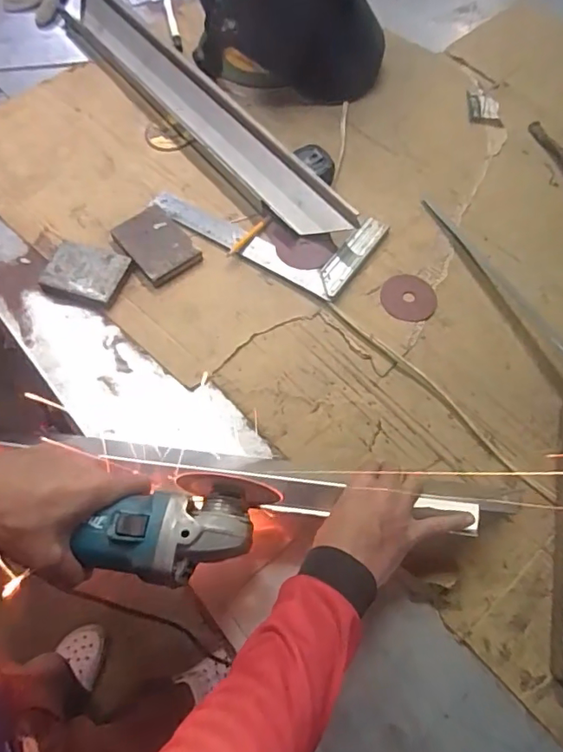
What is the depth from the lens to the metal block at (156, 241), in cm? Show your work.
Edge pixels: (131, 217), (181, 273)
Real size across the view: about 10.1 cm
Apparent size = sqrt((181 - 131)^2 + (273 - 217)^2) = 75 px
Focal length: about 520 px
Distance from the camera = focal length * real size / apparent size = 520 * 10.1 / 75 = 70.0 cm
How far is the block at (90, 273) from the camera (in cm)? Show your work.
Edge pixels: (47, 262), (122, 282)
Real size across the view: about 10.1 cm
Apparent size = sqrt((122 - 47)^2 + (282 - 262)^2) = 78 px
Distance from the camera = focal length * real size / apparent size = 520 * 10.1 / 78 = 67.3 cm
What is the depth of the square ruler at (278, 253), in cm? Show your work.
Edge pixels: (151, 202), (387, 231)
Real size across the view: about 32.9 cm
Apparent size = sqrt((387 - 151)^2 + (231 - 202)^2) = 238 px
Distance from the camera = focal length * real size / apparent size = 520 * 32.9 / 238 = 71.9 cm
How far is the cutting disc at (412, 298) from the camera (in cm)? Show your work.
Edge pixels: (379, 298), (437, 298)
Real size across the view: about 7.4 cm
Apparent size = 437 - 379 = 58 px
Distance from the camera = focal length * real size / apparent size = 520 * 7.4 / 58 = 66.3 cm
